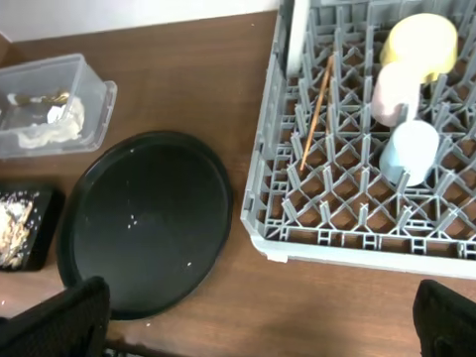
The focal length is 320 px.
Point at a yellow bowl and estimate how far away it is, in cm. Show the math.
Position in the image: (421, 43)
Edge pixels: (391, 31), (456, 60)
Apparent size = sqrt((456 - 391)^2 + (60 - 31)^2) = 71 px
Actual size: about 11.2 cm
Distance = focal length * actual size / apparent size = 320 * 11.2 / 71 = 50.5 cm
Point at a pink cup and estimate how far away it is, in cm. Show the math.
Position in the image: (394, 91)
Edge pixels: (392, 126), (400, 62)
Apparent size = sqrt((400 - 392)^2 + (126 - 62)^2) = 64 px
Actual size: about 10.0 cm
Distance = focal length * actual size / apparent size = 320 * 10.0 / 64 = 50.0 cm
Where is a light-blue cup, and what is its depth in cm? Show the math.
Position in the image: (411, 152)
Edge pixels: (395, 183), (425, 122)
Apparent size = sqrt((425 - 395)^2 + (183 - 122)^2) = 68 px
Actual size: about 9.8 cm
Distance = focal length * actual size / apparent size = 320 * 9.8 / 68 = 46.1 cm
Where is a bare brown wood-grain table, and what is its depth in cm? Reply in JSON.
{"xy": [194, 69], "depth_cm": 74.2}
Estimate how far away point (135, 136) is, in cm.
68.5
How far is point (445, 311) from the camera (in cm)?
7.9
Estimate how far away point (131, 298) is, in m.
0.55
